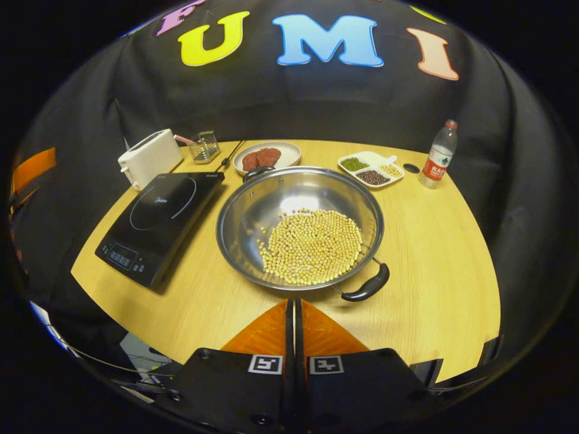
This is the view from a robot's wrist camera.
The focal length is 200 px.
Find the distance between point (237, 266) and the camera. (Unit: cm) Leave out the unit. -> 25.2
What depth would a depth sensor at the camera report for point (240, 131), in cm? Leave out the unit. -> 72.9
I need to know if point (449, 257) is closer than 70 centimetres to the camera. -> yes
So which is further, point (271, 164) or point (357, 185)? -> point (271, 164)
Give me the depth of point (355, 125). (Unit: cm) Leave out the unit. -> 60.8
